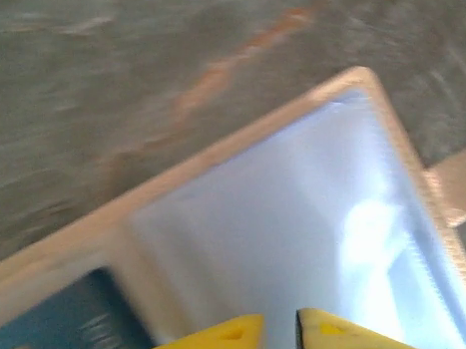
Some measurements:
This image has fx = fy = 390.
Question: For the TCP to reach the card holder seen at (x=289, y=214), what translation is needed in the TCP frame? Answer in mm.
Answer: right by 2 millimetres / up by 19 millimetres / forward by 23 millimetres

